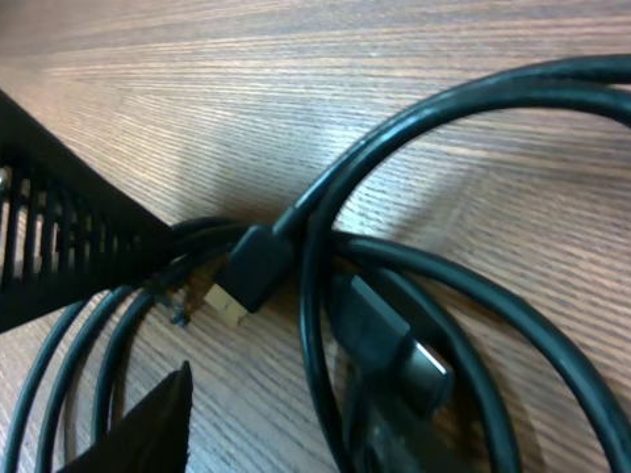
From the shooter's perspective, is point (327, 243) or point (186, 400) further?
point (327, 243)

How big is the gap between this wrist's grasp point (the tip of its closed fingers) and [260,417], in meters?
0.029

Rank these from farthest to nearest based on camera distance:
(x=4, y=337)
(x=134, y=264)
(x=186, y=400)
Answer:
(x=4, y=337)
(x=134, y=264)
(x=186, y=400)

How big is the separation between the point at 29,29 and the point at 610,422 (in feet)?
1.669

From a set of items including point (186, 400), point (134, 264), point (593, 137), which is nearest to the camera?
point (186, 400)

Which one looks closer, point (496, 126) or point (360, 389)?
point (360, 389)

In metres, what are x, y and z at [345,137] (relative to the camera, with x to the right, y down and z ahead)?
(0.010, -0.033, 0.144)

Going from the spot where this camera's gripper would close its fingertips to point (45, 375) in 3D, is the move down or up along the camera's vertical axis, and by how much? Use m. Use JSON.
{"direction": "down", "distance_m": 0.024}

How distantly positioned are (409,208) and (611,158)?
47mm

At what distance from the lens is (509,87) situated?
93mm

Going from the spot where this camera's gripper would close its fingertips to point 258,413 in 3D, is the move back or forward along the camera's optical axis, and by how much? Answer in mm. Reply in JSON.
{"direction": "forward", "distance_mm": 24}

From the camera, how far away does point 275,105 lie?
0.168m

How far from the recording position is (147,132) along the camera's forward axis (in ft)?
0.676

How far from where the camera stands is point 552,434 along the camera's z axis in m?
0.089

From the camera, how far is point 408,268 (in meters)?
0.105

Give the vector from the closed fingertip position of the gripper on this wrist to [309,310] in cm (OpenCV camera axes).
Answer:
(0.8, -1.6, 1.4)

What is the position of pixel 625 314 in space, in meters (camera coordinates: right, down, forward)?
(0.062, 0.016, 0.092)

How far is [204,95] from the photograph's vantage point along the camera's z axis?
0.638ft

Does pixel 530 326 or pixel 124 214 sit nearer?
pixel 530 326

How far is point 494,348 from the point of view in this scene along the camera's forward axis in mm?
99

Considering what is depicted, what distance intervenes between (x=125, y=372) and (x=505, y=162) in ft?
0.460

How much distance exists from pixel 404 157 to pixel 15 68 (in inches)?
15.64

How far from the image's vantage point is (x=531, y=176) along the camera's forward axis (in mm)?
111

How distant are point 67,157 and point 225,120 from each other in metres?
0.081

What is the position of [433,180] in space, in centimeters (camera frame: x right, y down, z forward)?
(3.3, -1.6, 12.3)

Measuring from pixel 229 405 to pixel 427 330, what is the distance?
0.208 ft

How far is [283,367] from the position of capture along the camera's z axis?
0.121 metres
